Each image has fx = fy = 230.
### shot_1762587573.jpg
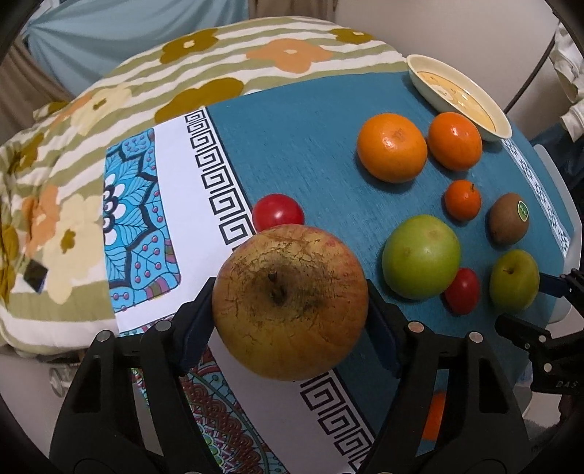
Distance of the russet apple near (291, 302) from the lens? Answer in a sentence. The depth is 80 millimetres.
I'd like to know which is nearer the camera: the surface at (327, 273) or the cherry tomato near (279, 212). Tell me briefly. Closer: the surface at (327, 273)
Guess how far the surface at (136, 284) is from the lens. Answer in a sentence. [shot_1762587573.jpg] The surface at (136, 284) sits about 130 millimetres away.
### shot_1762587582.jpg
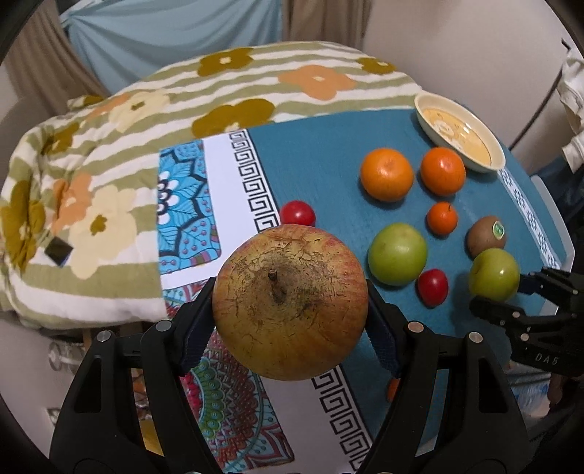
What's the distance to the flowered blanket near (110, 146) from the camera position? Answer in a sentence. The depth is 565 millimetres.
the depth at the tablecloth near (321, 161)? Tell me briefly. Approximately 262 millimetres.
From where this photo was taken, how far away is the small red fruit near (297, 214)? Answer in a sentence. It's 194 millimetres away.
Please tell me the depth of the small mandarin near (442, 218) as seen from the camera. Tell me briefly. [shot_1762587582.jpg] Approximately 194 millimetres.
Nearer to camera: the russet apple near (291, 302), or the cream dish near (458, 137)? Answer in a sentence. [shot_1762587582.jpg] The russet apple is closer to the camera.
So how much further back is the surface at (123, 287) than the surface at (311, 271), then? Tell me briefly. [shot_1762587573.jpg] About 42 millimetres.
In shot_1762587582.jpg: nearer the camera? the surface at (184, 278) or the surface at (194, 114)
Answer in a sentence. The nearer one is the surface at (184, 278).
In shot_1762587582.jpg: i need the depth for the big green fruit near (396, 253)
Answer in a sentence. The depth is 158 millimetres.
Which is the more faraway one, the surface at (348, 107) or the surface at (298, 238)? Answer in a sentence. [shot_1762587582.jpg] The surface at (348, 107) is more distant.
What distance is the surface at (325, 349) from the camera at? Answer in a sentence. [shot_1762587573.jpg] I'd say 76 millimetres.
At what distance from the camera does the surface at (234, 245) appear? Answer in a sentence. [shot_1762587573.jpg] It's 148 millimetres away.
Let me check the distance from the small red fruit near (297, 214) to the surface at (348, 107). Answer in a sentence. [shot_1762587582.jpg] I'd say 613 millimetres.
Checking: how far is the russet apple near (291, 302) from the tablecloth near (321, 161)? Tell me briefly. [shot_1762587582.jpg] Roughly 213 millimetres in a straight line.
